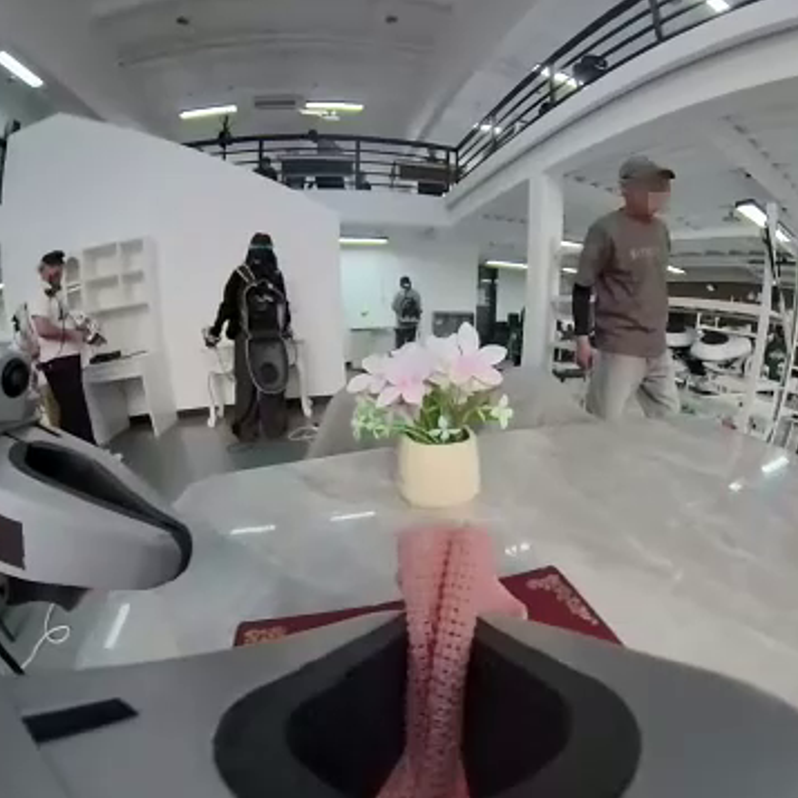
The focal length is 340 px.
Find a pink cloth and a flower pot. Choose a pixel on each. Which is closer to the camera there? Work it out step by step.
Pink cloth: at (450, 584), depth: about 8.9 cm
Flower pot: at (437, 472), depth: about 38.3 cm
Comparison: 8.9 < 38.3
Closer to the camera: pink cloth
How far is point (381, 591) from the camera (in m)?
0.271
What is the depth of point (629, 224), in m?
1.070
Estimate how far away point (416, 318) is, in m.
4.998
